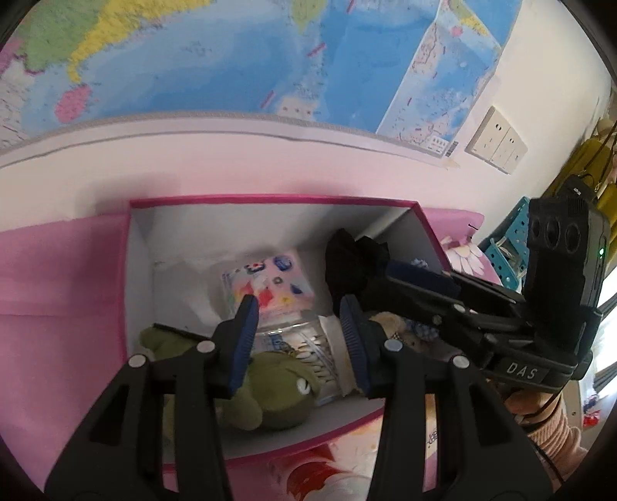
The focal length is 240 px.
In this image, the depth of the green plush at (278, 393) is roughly 13.0 centimetres.
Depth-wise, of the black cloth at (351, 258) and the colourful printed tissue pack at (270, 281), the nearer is the colourful printed tissue pack.
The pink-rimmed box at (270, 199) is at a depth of 18.2 centimetres.
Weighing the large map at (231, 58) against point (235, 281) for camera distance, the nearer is the large map at (231, 58).
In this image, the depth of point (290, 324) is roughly 21.7 centimetres.
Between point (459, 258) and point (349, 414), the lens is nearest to point (349, 414).
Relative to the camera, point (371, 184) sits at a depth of 27.8 centimetres.
